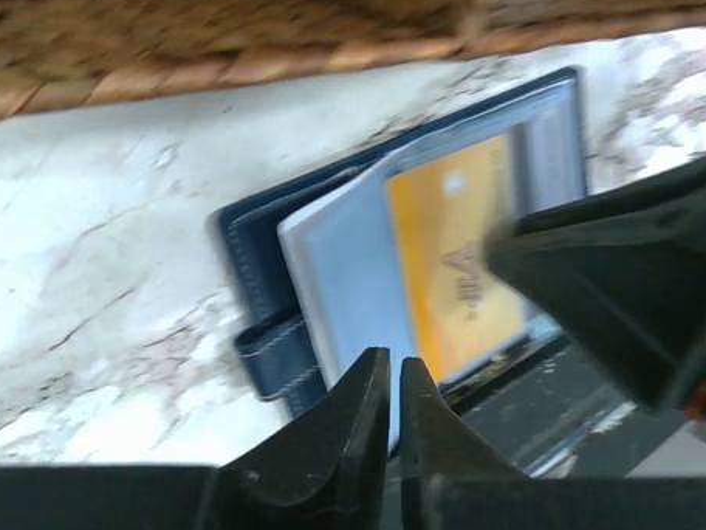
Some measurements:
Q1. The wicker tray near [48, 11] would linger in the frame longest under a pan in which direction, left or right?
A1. Left.

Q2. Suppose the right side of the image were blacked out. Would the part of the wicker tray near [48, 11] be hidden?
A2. No.

